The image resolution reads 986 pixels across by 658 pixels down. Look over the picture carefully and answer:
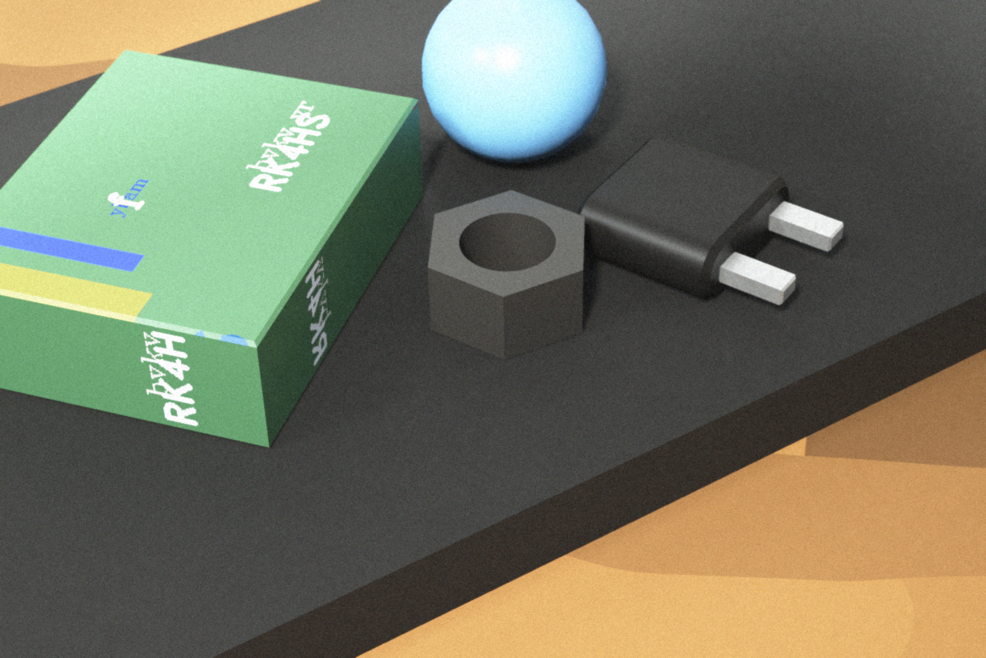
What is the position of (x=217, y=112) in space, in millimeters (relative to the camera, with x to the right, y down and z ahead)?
(-61, -48, 433)

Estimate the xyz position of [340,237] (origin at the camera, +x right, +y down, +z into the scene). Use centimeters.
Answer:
(-3.2, -1.9, 40.5)

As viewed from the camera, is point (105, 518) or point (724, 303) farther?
point (724, 303)

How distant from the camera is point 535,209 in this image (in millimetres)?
421

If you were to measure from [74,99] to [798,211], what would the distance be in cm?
18.3

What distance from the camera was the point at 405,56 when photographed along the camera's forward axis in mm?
501

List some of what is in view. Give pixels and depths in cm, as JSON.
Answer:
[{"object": "ball", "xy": [514, 75], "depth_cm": 43.4}, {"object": "box", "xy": [199, 240], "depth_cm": 39.7}]

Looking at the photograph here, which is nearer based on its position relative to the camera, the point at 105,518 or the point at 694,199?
the point at 105,518

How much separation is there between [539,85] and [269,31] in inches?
4.15

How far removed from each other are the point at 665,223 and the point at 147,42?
0.621 feet

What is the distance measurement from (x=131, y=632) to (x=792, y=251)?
171 millimetres

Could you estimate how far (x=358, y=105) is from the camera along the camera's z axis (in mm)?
434

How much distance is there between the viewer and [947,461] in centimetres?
40.9

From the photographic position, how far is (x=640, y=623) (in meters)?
0.38

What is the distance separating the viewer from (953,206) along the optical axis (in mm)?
447

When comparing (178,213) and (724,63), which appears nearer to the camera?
(178,213)

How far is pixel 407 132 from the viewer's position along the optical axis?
0.43 m

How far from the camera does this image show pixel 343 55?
19.76 inches
